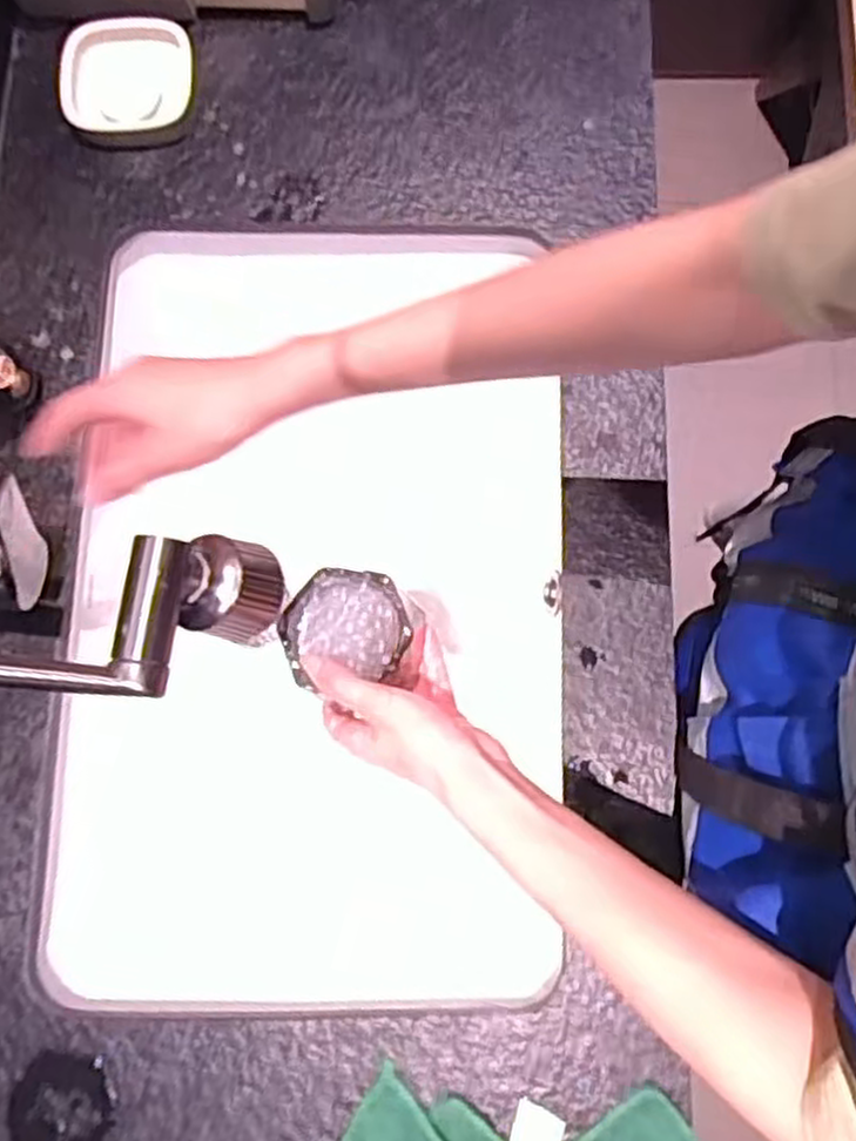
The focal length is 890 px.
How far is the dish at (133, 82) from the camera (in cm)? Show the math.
Edges: (58, 76), (193, 76)
True span: about 9.5 cm
Span in the image = 193 - 58 = 135 px
Distance = focal length * true span / span in the image = 890 * 9.5 / 135 = 62.6 cm
